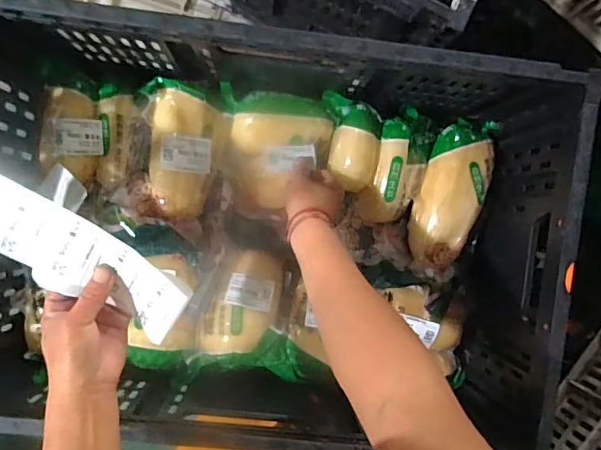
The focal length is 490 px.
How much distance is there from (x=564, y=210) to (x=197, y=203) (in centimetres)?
39.9

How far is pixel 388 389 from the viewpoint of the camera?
37.1 centimetres

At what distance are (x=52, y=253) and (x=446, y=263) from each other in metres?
0.45

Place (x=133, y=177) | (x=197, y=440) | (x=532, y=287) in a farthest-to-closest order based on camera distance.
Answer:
(x=133, y=177), (x=532, y=287), (x=197, y=440)

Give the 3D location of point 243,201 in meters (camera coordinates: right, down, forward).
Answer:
(-0.071, -0.028, 0.614)

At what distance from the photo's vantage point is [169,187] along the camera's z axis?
22.47 inches

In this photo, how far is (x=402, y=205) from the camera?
608mm

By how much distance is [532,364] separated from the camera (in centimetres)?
49.4

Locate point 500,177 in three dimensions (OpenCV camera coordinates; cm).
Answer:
(24.7, -5.8, 61.7)

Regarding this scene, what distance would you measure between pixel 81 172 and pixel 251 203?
202 mm

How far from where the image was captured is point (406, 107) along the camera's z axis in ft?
2.07

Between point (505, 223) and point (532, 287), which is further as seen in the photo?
point (505, 223)

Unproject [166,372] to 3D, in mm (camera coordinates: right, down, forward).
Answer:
(-164, 182, 591)

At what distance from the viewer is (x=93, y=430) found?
1.228 ft

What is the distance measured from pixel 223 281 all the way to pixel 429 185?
0.28 metres

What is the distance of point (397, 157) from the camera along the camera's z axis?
1.921 feet

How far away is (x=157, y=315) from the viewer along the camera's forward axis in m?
0.41

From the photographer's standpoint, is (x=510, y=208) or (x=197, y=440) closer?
(x=197, y=440)

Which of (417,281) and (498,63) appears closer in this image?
(498,63)

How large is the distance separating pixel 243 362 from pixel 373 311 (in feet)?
0.77

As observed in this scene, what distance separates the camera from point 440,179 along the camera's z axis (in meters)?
0.60

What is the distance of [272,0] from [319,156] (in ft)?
0.60

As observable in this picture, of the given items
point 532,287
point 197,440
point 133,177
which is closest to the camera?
point 197,440
